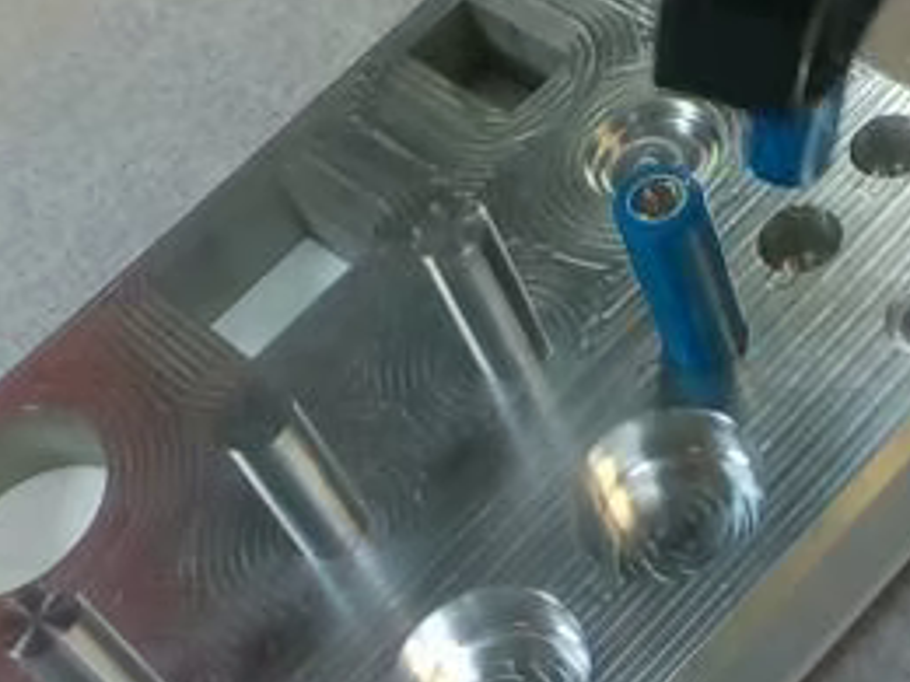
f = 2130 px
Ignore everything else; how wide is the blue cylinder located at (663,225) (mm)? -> 17 millimetres
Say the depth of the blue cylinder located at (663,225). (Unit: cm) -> 39.5 centimetres
